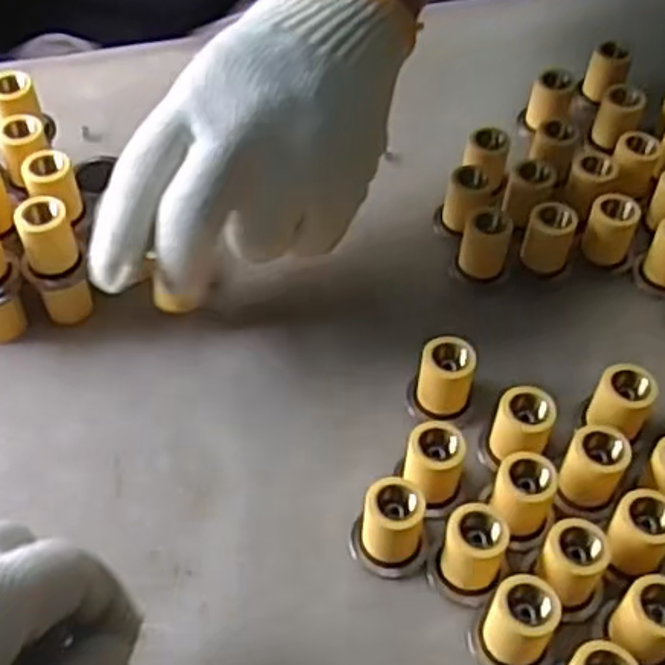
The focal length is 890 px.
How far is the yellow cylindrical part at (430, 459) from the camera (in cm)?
35.4
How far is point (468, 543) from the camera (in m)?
0.322
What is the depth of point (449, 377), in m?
0.373
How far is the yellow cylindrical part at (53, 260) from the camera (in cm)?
40.4
